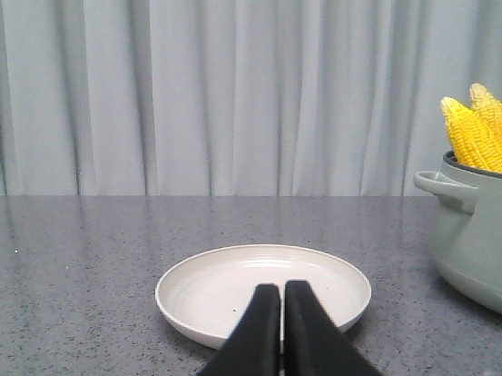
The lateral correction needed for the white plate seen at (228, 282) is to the left.
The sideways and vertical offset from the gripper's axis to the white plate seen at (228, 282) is 5.0 centimetres to the left and 17.9 centimetres down.
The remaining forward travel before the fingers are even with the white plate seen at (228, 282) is 29.6 centimetres.
